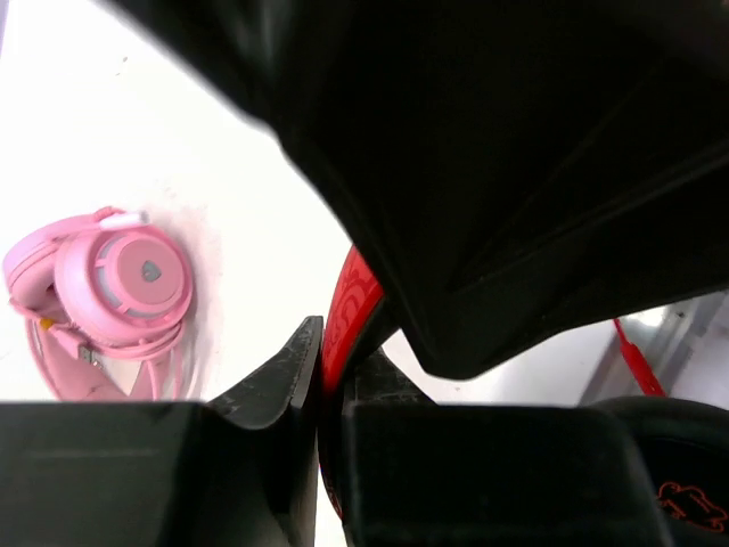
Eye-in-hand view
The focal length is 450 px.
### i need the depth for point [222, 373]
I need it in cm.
40.2 centimetres.

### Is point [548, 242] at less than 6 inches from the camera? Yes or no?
Yes.

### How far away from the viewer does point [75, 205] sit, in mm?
478 millimetres.

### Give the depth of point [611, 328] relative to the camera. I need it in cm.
26.7 centimetres.

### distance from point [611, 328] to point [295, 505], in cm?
25.5 centimetres.

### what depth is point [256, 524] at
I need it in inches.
2.3 inches.

